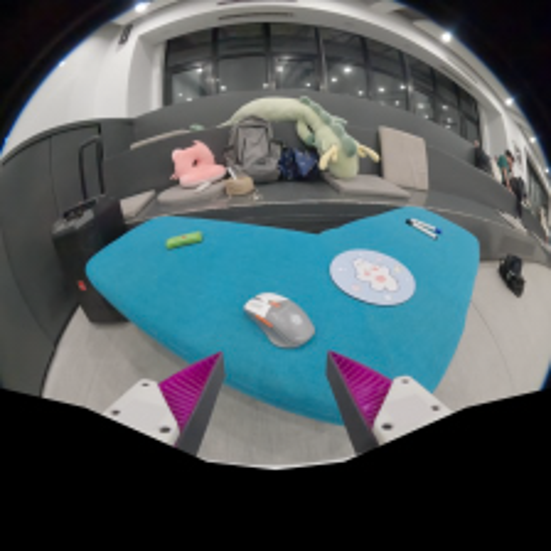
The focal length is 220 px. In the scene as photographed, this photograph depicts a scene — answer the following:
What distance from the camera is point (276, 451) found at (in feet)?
1.57

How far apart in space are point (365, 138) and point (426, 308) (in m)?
1.39

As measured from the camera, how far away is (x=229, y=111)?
1.43 meters

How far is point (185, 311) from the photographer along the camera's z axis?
14.84 inches

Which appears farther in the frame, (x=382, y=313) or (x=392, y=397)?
(x=382, y=313)

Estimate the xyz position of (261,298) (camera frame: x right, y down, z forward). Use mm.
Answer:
(-23, 41, 361)

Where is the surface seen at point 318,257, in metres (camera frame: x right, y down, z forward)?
(0.103, -0.043, 0.515)

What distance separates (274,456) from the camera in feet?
1.52

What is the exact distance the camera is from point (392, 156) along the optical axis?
1212 mm

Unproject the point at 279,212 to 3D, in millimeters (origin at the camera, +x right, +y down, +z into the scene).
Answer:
(14, -270, 914)

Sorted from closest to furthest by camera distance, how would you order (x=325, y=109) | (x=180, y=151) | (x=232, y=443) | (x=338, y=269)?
(x=338, y=269), (x=232, y=443), (x=180, y=151), (x=325, y=109)

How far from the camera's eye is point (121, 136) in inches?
46.49

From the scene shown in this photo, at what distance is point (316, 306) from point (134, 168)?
5.189ft

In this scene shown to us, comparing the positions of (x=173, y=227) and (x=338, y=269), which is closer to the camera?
(x=338, y=269)

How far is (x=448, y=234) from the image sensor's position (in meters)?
0.64

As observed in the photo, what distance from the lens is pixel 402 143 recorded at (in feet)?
3.85

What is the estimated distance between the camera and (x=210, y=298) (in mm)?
403

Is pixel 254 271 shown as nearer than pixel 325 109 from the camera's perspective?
Yes

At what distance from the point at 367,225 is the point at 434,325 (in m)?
0.46

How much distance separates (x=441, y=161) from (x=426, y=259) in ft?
5.24

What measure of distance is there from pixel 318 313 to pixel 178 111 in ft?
6.72

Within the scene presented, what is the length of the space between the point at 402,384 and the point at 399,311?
308mm

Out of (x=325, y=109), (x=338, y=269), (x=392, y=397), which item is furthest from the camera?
(x=325, y=109)
